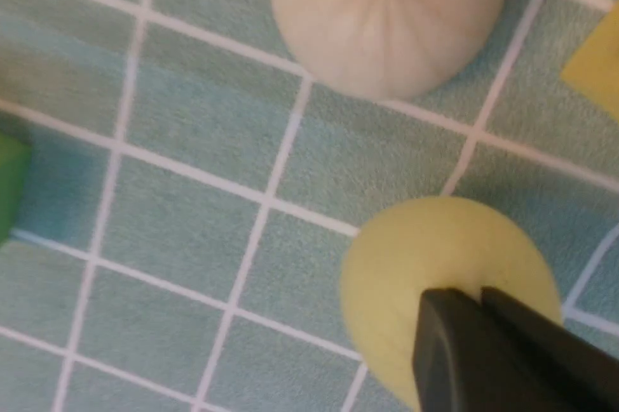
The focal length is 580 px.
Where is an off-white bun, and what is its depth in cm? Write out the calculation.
Pixel: (386, 18)
Edge pixels: (278, 27), (492, 27)
Size in the image = 492 - 278 = 214 px
Real size ≈ 4.7 cm
Depth = focal length · real size / size in the image = 580 · 4.7 / 214 = 12.7 cm
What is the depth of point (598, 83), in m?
0.145
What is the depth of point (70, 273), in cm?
19.1
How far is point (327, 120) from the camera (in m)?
0.162
